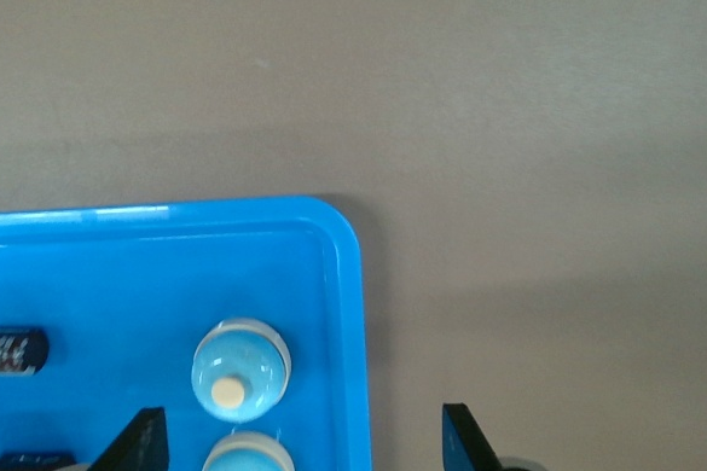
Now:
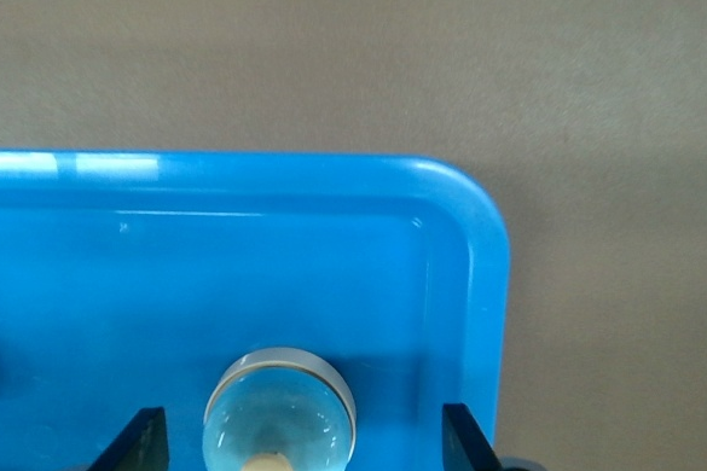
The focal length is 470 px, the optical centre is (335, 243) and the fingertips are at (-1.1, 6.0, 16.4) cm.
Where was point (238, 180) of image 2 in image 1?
[199, 217]
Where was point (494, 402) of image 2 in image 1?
[363, 345]
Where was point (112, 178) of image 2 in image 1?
[127, 220]
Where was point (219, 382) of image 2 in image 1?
[202, 341]
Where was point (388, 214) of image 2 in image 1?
[294, 231]
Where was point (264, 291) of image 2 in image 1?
[227, 282]
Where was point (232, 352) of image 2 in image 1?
[211, 321]
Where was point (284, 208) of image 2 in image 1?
[233, 231]
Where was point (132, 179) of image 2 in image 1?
[139, 220]
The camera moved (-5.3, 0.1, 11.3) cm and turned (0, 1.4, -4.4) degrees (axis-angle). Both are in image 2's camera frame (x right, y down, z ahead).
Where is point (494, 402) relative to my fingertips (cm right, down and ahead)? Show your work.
Match in image 1: (363, 345)
Lens distortion: small
With the camera's turn undone = (363, 345) rotated by (0, -1.4, 4.4) degrees = (344, 346)
Shift in x = 344 - 494 = -150 px
Pixels from centre = 344 - 335 = 9 px
Depth = (focal length * move right - pixels from centre * move ahead) / shift = (470 * (-5.3) - 9 * 11.3) / (-150) = (-2491 - 101.7) / (-150) = -2592.7 / (-150) = 17.3 cm
Right of the camera = (x - centre x) * depth / focal length = (494 - 335) * 17.3 / 470 = 5.9 cm
Down from the camera = (y - centre y) * depth / focal length = (402 - 243) * 17.3 / 470 = 5.9 cm
From the fingertips = (right, down, depth) - fingertips = (5.9, 5.9, 17.3) - (-1.1, 6.0, 16.4) = (7.0, -0.1, 0.9) cm
Would the fingertips close on that exact spot? no
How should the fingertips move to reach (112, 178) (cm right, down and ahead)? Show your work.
Match in image 1: (127, 220)
Lens distortion: small, but there's too little parallax to triangulate reliably
Estimated depth ~ 15.7 cm
Right of the camera = (x - centre x) * depth / focal length = (112 - 335) * 15.7 / 470 = -7.4 cm
Down from the camera = (y - centre y) * depth / focal length = (178 - 243) * 15.7 / 470 = -2.2 cm
From the fingertips = (right, down, depth) - fingertips = (-7.4, -2.2, 15.7) - (-1.1, 6.0, 16.4) = (-6.3, -8.2, -0.7) cm
Would the fingertips close on that exact spot? no
